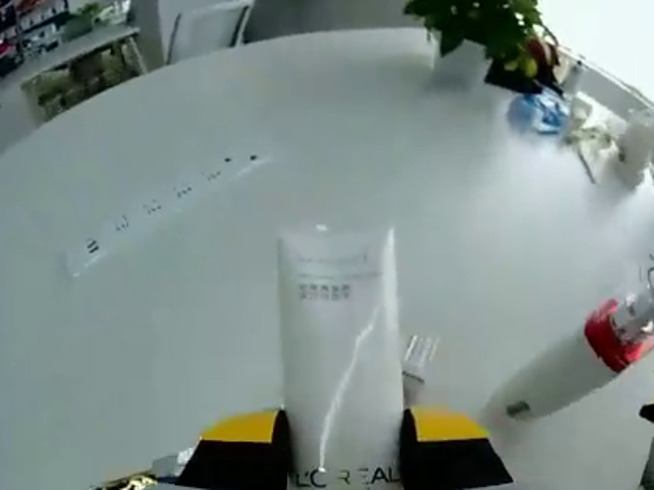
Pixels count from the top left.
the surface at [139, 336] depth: 24.6 cm
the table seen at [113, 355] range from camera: 23.1 cm
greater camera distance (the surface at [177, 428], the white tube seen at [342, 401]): the surface at [177, 428]
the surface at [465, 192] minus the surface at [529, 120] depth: -19.0 cm
